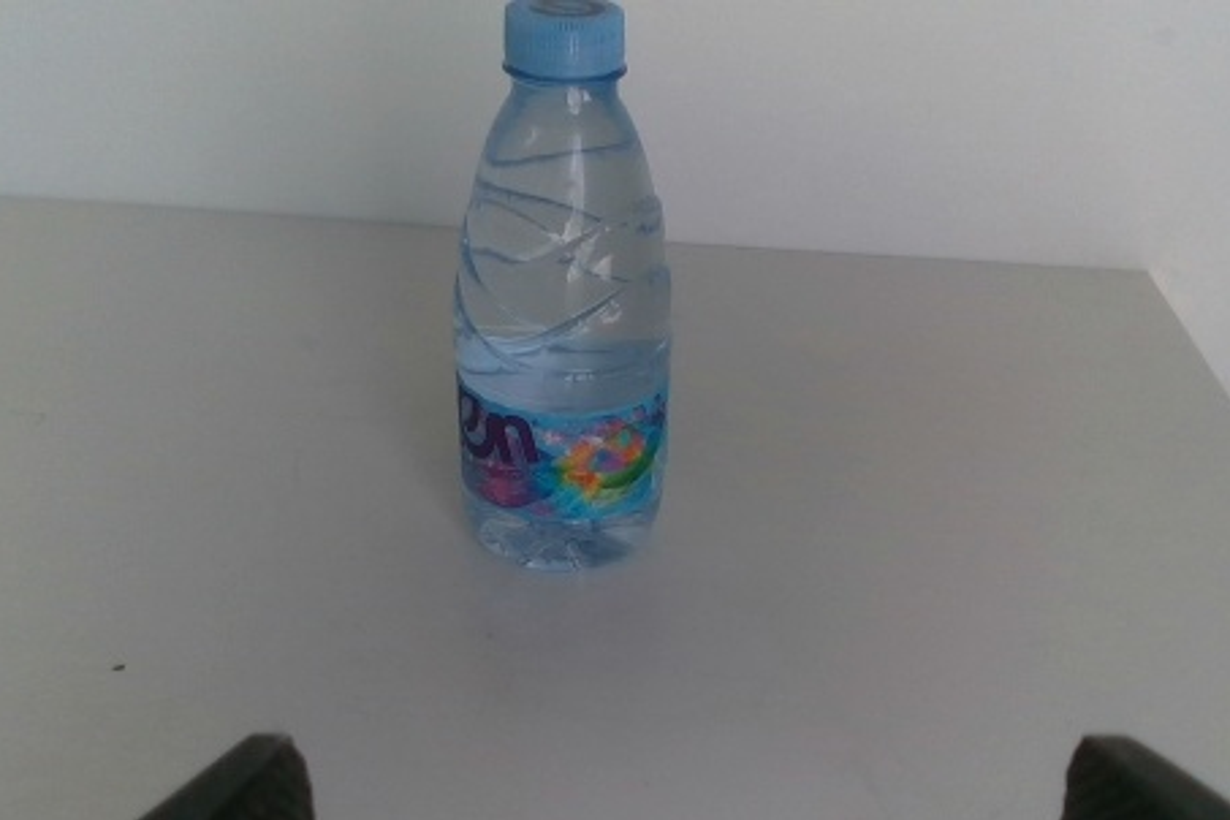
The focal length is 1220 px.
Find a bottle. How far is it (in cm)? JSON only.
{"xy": [563, 272], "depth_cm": 33.6}
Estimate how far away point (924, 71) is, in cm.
57.7
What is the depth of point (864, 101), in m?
0.586
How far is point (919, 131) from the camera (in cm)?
59.4
